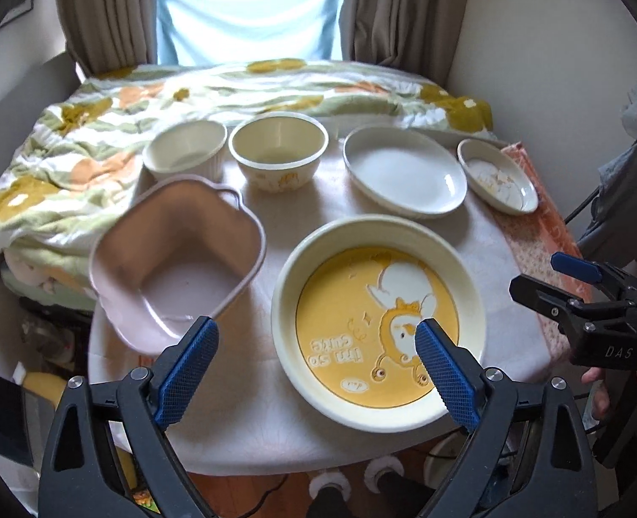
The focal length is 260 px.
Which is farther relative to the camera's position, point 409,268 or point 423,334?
point 409,268

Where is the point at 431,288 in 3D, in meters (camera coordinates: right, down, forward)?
(0.116, 0.030, 0.248)

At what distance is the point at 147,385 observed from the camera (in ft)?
0.211

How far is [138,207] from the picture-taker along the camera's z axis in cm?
21.4

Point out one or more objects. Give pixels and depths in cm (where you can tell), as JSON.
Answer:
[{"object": "small duck dish", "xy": [497, 176], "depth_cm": 39.6}, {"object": "large yellow duck plate", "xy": [360, 286], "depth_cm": 24.4}, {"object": "plain white plate", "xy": [404, 171], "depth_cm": 36.2}, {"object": "flowered blanket", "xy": [85, 160]}, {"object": "pink square bowl", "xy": [178, 269], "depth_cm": 25.1}, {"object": "cream printed bowl", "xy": [277, 152], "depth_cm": 32.7}]

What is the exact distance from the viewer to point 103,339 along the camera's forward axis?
18.8cm

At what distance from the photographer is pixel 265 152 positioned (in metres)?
0.322

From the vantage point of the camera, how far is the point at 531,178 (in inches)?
14.17

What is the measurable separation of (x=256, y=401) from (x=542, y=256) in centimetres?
46.8

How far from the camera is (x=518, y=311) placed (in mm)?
267

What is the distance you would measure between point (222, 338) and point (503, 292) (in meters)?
0.340

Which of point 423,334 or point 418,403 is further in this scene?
point 418,403

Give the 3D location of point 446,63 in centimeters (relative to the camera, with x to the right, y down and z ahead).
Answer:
(73.7, -111.0, 104.6)

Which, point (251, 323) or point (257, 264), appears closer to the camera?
point (257, 264)

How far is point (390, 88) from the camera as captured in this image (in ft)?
3.039

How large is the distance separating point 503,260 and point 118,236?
480 millimetres

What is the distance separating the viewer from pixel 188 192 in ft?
0.784

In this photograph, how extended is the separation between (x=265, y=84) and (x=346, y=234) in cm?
92.4
